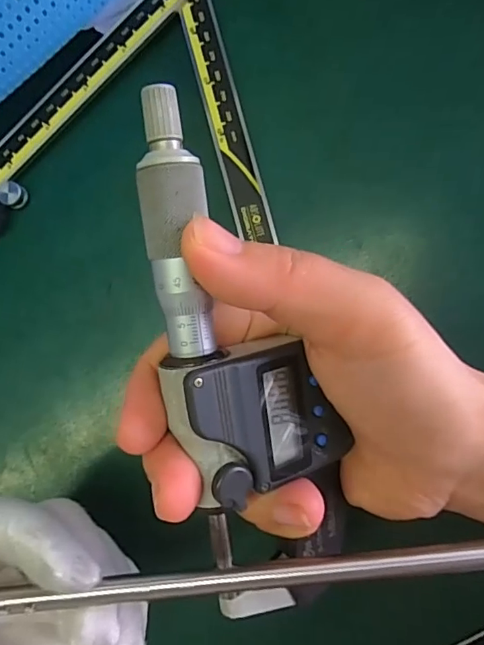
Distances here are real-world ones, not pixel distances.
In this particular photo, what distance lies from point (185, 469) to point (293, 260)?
0.065m

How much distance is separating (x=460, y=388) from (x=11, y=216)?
215 millimetres

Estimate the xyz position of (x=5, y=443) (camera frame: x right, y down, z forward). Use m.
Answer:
(-0.113, 0.057, 0.236)

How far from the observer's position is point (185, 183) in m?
0.130

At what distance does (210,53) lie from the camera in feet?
0.761

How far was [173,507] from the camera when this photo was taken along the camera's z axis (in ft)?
0.444

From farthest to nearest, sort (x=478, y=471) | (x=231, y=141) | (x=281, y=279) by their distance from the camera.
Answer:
1. (x=231, y=141)
2. (x=478, y=471)
3. (x=281, y=279)

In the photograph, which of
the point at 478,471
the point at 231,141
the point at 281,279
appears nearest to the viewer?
the point at 281,279

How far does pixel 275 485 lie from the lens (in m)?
0.146

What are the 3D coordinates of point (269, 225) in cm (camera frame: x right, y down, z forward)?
(1.3, -4.4, 22.6)

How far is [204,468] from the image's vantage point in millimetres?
142

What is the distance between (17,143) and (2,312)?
0.267ft

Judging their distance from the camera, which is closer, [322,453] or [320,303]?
[320,303]

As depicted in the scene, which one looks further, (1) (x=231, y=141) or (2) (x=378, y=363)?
(1) (x=231, y=141)

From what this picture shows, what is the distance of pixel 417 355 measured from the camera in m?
0.128

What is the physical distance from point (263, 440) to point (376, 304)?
0.164ft

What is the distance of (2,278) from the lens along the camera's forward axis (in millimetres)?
245

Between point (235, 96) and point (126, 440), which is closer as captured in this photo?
point (126, 440)

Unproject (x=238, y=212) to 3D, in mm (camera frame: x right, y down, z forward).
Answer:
(-2, -50, 228)

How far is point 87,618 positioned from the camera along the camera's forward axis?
6.03 inches

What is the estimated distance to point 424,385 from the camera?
5.08 inches

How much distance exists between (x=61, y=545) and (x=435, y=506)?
11.6 centimetres
